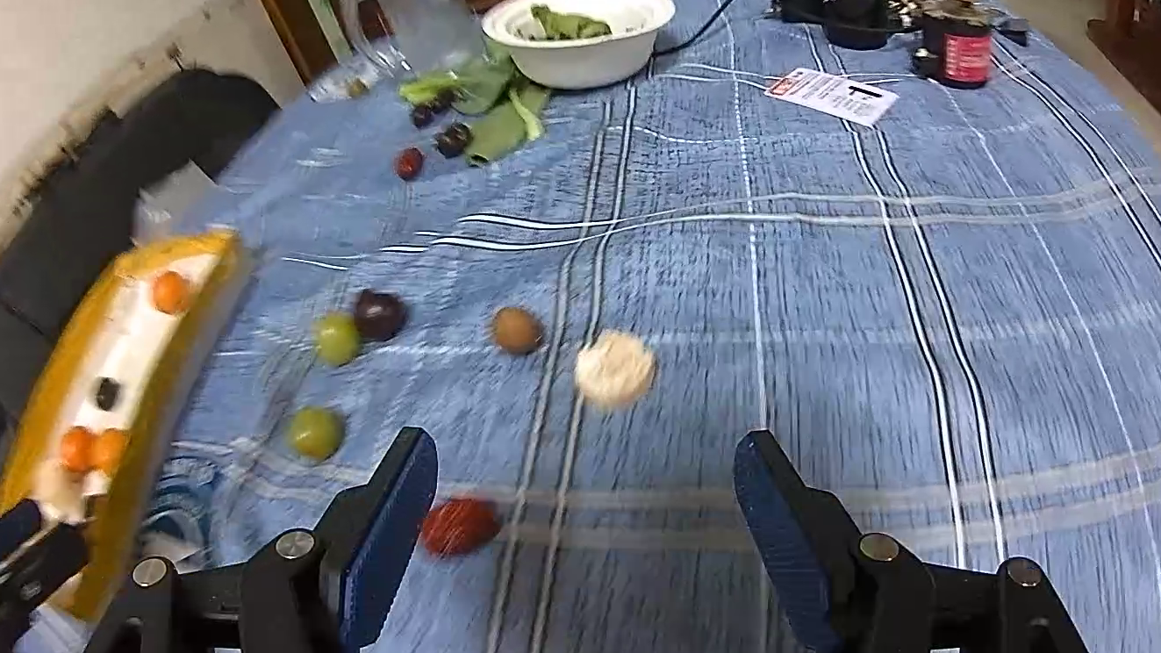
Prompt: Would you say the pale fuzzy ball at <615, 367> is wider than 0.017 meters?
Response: yes

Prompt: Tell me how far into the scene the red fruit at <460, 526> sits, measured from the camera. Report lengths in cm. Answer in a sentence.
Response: The red fruit at <460, 526> appears at a camera distance of 17.1 centimeters.

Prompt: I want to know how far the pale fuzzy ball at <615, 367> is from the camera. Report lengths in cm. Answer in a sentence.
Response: Along the camera's viewing axis, the pale fuzzy ball at <615, 367> is 20.2 centimeters out.

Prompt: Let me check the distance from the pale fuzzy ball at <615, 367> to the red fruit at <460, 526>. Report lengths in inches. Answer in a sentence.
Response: A straight line from the pale fuzzy ball at <615, 367> to the red fruit at <460, 526> would be 3.2 inches long.

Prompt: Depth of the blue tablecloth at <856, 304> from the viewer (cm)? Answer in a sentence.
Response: Seen from the camera, the blue tablecloth at <856, 304> lies at a depth of 20.6 centimeters.

